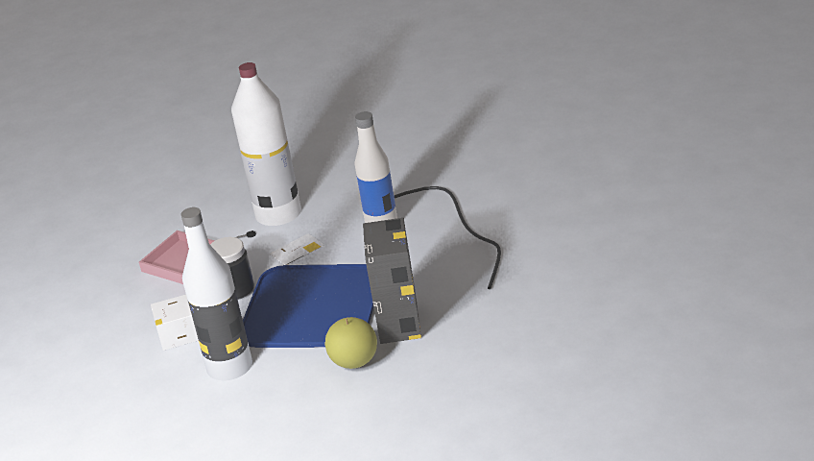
The card at (297,249) or point (299,113): which one is farther away from the camera? -> point (299,113)
I want to know how far the card at (297,249) is from the box at (174,322). [m] Roughly is fine. -> 0.3 metres
i need the depth for the box at (174,322)
[m] Roughly is fine. -> 2.4 metres
What's the camera's distance to the bottle at (265,150)? [m] Roughly is fine. -> 2.6 metres
Guess how far point (228,344) is from the lens. [m] Roughly is fine. -> 2.3 metres
3 metres: is point (658,411) farther than that from the camera? -> no
